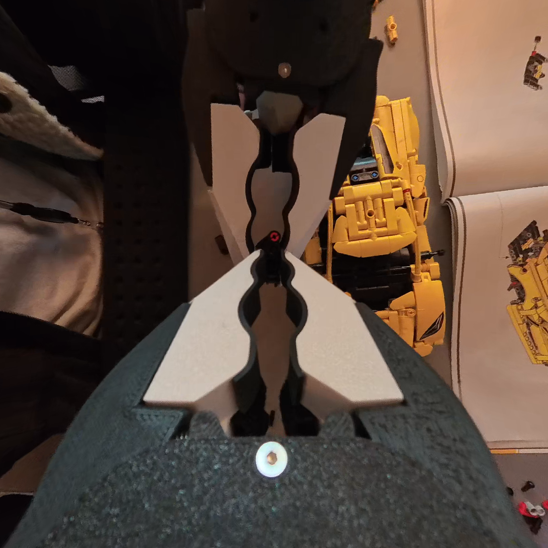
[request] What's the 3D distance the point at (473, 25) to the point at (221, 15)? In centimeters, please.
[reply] Approximately 31.8 centimeters.
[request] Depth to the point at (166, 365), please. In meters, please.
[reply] Approximately 0.072 meters.
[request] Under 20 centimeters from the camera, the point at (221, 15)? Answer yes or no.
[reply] Yes.
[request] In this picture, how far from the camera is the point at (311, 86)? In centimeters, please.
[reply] Approximately 12.4 centimeters.
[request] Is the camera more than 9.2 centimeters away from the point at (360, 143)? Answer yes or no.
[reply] Yes.
